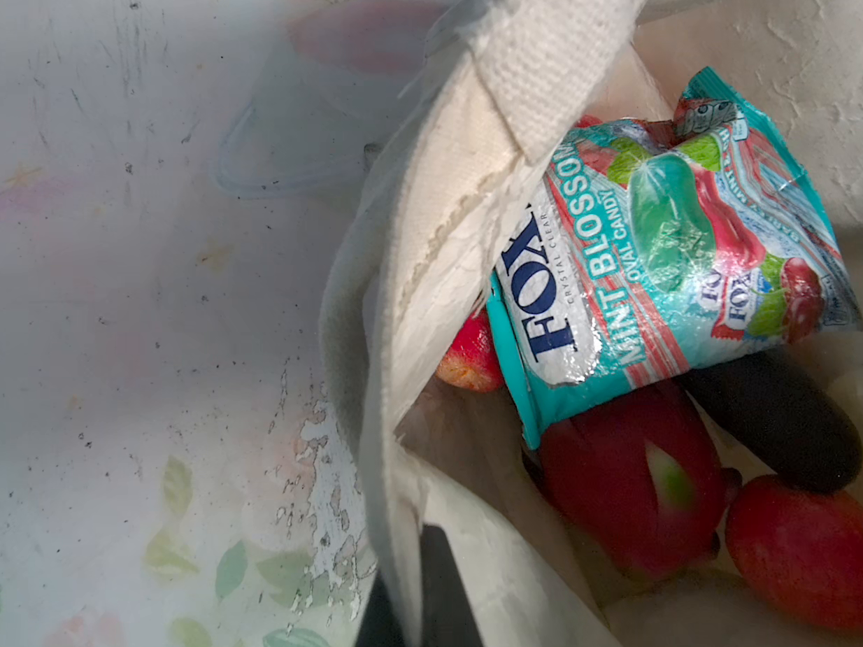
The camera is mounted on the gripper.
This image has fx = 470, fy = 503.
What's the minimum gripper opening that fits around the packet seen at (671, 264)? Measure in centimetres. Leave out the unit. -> 14.1
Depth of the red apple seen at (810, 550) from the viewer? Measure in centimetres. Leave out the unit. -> 17.8
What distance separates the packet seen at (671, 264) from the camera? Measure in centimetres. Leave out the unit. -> 17.8
